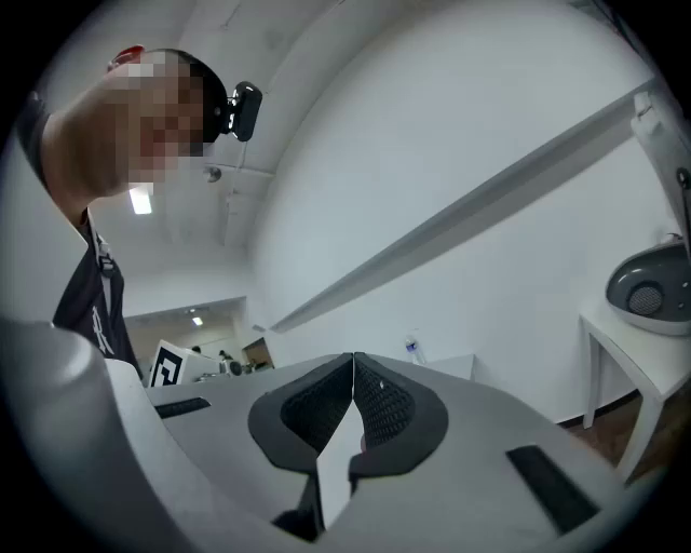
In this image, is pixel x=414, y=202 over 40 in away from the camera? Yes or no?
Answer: no
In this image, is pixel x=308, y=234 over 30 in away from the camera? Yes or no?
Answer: yes
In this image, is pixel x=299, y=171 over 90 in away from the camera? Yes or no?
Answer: no
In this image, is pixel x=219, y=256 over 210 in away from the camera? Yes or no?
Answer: no
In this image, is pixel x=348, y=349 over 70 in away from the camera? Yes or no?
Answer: no
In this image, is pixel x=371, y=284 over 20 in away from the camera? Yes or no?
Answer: yes
